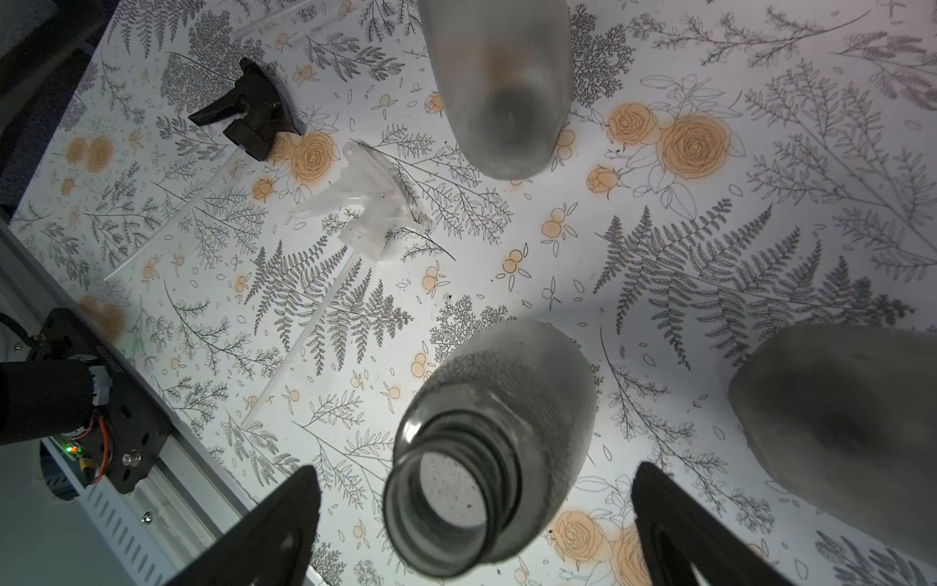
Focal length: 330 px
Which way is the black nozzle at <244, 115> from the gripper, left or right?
left
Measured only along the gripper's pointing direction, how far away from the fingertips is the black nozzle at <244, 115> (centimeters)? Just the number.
27.5
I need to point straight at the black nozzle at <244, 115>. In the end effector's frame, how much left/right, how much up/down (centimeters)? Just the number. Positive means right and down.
(-21.4, -9.2)
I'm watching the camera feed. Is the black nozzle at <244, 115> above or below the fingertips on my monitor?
above
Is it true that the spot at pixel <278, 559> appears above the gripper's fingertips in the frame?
no
